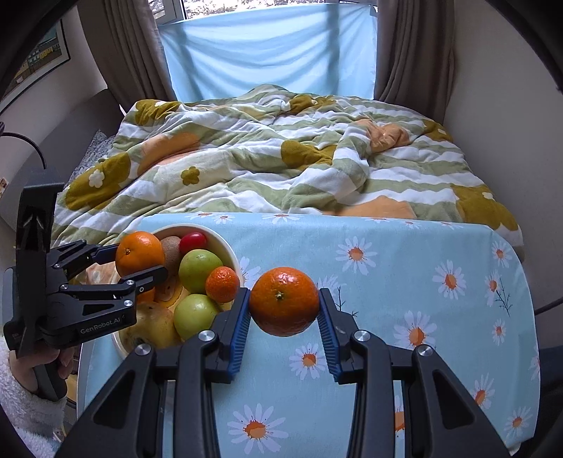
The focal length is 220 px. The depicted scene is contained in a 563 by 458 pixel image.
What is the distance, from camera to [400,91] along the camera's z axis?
88.9cm

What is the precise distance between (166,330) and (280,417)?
146mm

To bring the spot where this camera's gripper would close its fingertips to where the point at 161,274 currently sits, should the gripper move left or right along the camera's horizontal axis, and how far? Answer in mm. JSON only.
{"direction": "left", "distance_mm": 114}

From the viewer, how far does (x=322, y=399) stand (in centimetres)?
17.6

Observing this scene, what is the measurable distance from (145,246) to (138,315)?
0.068 m

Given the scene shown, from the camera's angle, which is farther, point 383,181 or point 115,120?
point 115,120

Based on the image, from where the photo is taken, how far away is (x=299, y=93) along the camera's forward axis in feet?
3.106

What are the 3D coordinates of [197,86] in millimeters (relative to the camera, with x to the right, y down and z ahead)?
(-560, -1032, 1107)

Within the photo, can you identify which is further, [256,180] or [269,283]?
[256,180]

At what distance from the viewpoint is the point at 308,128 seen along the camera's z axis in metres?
0.768

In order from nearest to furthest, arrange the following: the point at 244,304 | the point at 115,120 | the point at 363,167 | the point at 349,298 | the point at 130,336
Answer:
the point at 244,304 → the point at 130,336 → the point at 349,298 → the point at 363,167 → the point at 115,120

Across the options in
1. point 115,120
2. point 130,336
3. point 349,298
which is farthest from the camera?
point 115,120

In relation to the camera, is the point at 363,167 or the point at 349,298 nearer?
the point at 349,298

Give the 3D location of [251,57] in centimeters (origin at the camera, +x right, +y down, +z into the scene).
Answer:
(-18.3, -111.0, 95.4)

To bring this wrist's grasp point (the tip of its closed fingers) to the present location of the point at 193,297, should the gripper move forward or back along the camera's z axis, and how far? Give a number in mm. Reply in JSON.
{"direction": "forward", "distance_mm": 68}

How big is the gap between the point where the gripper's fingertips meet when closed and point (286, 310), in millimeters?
33

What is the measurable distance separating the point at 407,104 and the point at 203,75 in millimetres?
1290

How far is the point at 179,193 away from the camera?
24.63 inches

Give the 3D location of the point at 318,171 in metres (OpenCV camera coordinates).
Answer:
(0.092, -0.169, 0.511)

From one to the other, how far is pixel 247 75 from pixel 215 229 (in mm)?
1270

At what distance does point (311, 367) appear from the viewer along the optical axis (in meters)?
0.196

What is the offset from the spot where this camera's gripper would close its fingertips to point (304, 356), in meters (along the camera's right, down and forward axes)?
(0.024, 0.085, 0.075)

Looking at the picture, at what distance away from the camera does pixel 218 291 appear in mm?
195

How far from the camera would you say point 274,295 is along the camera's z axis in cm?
9.9

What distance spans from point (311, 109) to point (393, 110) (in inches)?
17.48

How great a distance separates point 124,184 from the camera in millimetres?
645

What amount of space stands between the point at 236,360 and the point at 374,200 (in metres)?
0.533
